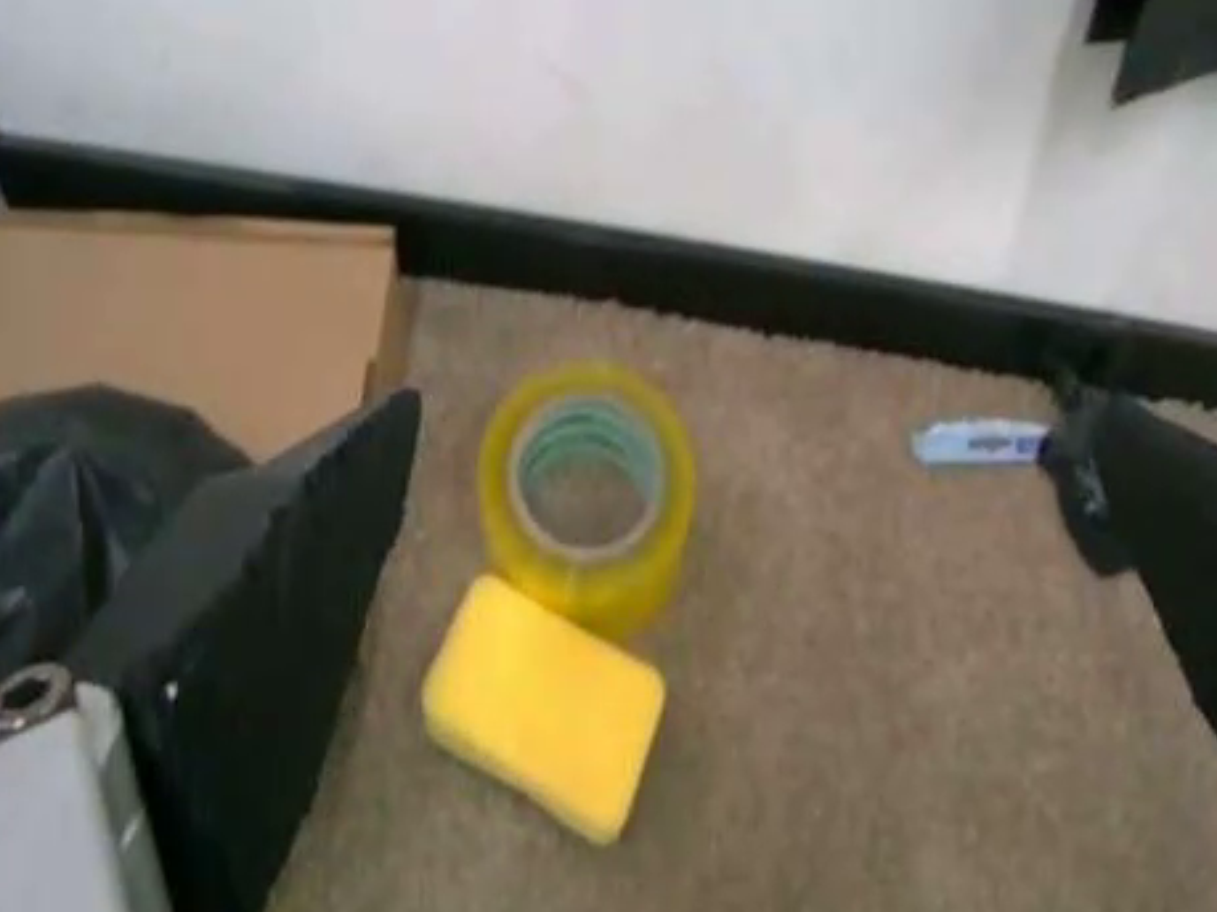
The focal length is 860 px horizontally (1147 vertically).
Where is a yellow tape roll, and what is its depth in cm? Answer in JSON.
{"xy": [589, 409], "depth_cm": 50.9}
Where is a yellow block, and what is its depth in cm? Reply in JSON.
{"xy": [531, 695], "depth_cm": 43.6}
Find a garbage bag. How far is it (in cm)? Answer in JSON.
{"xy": [1, 520], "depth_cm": 31.2}
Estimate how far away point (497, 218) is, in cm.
55.6
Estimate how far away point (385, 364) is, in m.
0.500
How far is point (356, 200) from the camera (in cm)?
55.1
